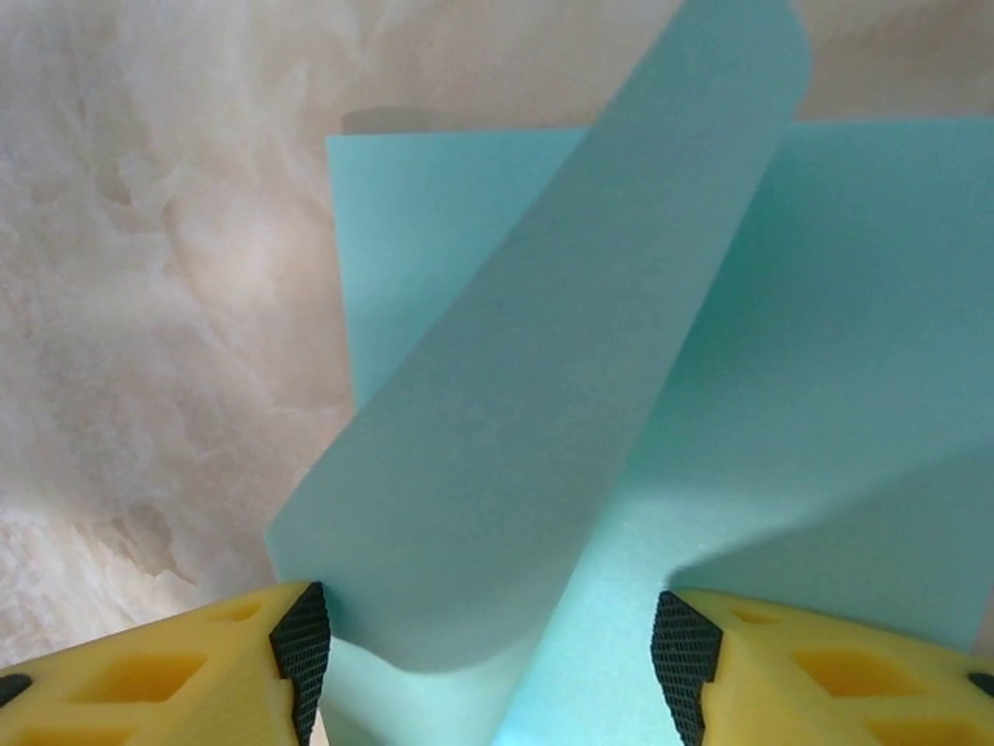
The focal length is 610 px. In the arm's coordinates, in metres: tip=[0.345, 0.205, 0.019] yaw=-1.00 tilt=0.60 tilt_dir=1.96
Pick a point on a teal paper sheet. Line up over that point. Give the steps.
Teal paper sheet: pixel (813, 462)
Where the gripper would land: (508, 602)
Error right in the image ≈ 0.037 m
Error up in the image ≈ 0.031 m
Image right, in the arm's axes = (cos(yaw), sin(yaw)) = (cos(-1.00), sin(-1.00)) = (0.540, -0.841)
Image up, in the arm's axes = (-sin(yaw), cos(yaw)) = (0.841, 0.540)
Move = error right × image right + error up × image up = 0.037 × (0.540, -0.841) + 0.031 × (0.841, 0.540) = (0.046, -0.014) m
Goal = tip + move = (0.345, 0.205) + (0.046, -0.014) = (0.391, 0.191) m
Distance to move = √(0.046² + (-0.014)²) = 0.048 m
Lined up already (within 0.02 m)? 0.048 ≥ 0.02, so no
